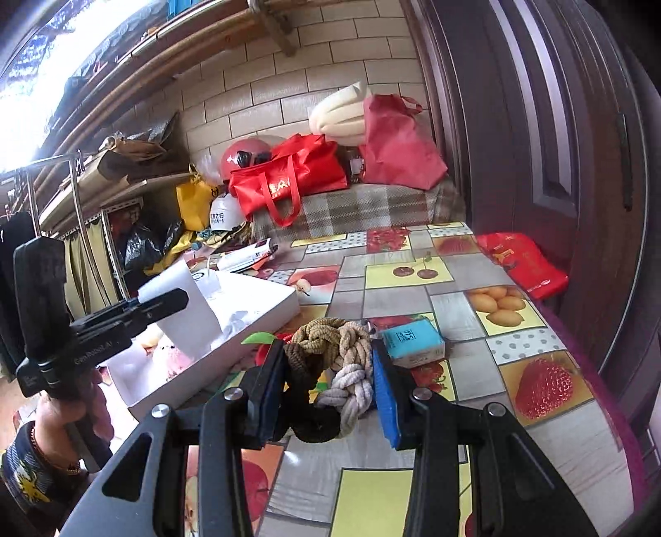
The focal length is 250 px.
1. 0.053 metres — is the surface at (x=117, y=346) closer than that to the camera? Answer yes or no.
no
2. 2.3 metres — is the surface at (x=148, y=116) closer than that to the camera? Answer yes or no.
yes
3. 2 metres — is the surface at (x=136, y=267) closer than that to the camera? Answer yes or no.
yes
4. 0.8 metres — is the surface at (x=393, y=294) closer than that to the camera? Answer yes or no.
yes
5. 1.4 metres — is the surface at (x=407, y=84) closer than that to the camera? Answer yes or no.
yes
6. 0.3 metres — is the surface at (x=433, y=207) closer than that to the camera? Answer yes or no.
no
